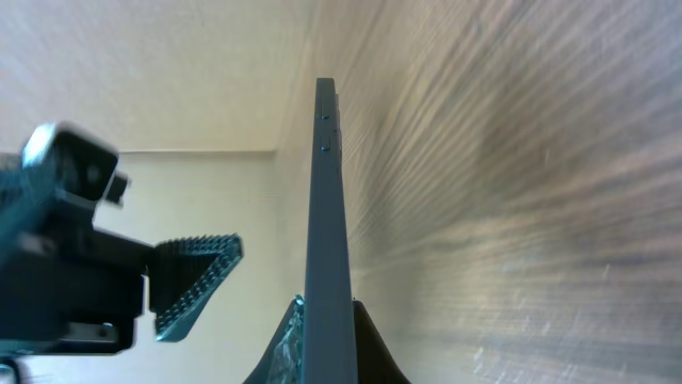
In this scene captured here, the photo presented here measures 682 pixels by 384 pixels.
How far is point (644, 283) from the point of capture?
5.21 inches

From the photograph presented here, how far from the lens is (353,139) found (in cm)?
39.8

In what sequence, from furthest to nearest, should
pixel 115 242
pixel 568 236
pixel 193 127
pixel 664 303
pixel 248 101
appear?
pixel 193 127 > pixel 248 101 > pixel 115 242 > pixel 568 236 > pixel 664 303

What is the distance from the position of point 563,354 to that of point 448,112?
6.02 inches

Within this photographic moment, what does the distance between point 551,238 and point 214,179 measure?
872mm

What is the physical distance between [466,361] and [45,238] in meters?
0.270

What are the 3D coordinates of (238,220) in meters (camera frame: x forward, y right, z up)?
(0.913, -0.263, -0.079)

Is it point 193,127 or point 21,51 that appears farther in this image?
point 193,127

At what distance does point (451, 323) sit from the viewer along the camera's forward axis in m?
0.252

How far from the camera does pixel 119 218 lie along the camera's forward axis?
2.730ft

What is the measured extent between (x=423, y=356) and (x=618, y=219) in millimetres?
206

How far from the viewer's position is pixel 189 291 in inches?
8.33

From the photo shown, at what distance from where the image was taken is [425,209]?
0.891ft

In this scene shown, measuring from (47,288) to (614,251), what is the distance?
26.8 cm

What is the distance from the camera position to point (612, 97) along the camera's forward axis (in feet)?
0.449

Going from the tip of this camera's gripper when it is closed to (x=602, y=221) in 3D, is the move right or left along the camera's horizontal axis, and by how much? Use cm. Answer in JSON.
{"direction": "right", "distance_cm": 11.2}

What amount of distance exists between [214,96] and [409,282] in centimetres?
54.5

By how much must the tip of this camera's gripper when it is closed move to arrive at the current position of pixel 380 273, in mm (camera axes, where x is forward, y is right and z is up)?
(266, 45, -52)

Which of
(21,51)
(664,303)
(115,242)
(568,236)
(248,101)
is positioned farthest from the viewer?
(248,101)

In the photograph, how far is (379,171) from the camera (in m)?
0.342

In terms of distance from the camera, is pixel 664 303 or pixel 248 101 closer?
pixel 664 303

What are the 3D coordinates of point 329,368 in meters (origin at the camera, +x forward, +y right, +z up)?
(0.061, -0.001, -0.032)

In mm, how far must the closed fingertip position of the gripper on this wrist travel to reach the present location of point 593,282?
126

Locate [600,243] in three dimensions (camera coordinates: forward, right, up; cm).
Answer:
(14.6, 11.2, -2.3)

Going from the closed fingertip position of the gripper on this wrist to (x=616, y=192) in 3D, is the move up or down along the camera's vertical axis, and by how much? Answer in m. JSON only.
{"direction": "up", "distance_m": 0.034}

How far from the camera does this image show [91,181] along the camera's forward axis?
219mm

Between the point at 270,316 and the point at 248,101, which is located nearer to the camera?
the point at 248,101
